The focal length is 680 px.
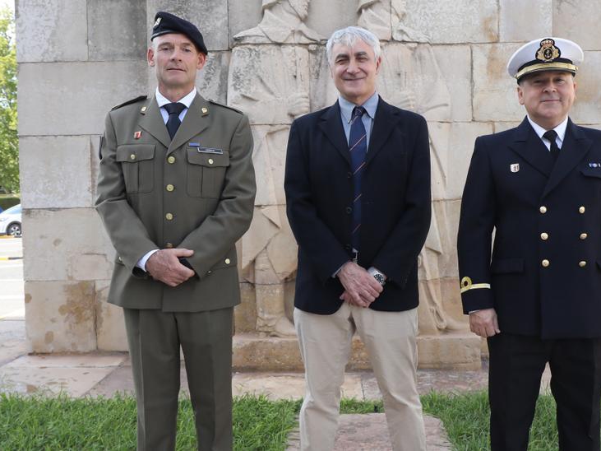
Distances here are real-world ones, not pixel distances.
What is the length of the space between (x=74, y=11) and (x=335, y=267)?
4066mm

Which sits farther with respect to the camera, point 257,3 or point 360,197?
point 257,3

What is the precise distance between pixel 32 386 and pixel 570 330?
3.75 meters

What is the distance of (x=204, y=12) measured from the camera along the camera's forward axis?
17.2ft

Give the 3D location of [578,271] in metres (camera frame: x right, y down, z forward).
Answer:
(1.05, 0.17, 2.48)

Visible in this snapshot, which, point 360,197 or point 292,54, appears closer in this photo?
point 360,197

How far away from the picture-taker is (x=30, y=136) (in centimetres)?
573

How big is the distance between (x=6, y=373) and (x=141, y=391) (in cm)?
278

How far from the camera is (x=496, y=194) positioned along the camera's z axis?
8.72 feet

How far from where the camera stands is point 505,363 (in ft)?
8.52

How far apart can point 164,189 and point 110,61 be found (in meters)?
3.18

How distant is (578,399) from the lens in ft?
8.26

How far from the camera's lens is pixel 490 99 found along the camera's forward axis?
5.19m

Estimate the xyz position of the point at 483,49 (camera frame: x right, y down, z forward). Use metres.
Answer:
(1.41, -1.35, 5.13)

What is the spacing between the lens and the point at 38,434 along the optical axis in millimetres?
3560

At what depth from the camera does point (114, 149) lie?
2950 mm

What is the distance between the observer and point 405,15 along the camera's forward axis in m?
5.03

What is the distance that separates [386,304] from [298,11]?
10.0 feet

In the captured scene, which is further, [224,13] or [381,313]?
[224,13]

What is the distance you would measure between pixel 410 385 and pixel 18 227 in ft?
81.4

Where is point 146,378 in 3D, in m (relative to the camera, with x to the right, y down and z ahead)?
(-0.63, 0.63, 2.85)
